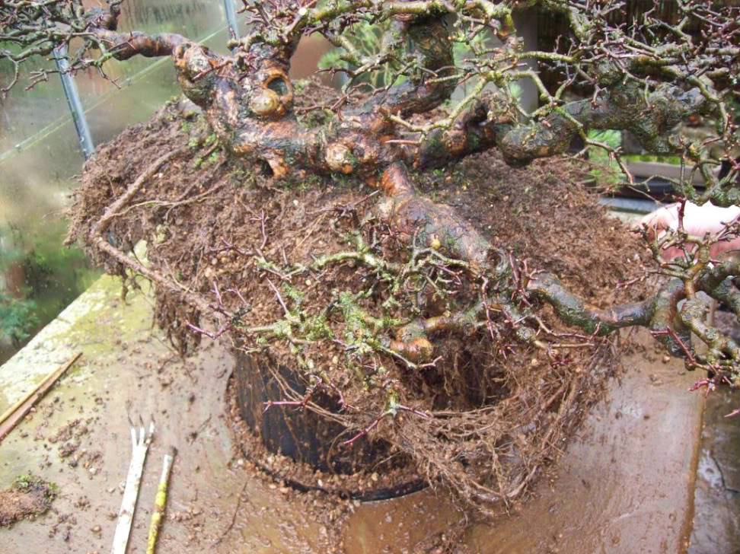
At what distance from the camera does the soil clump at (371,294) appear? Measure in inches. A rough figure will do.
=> around 35 inches
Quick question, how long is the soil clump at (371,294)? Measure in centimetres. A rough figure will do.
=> around 52 centimetres
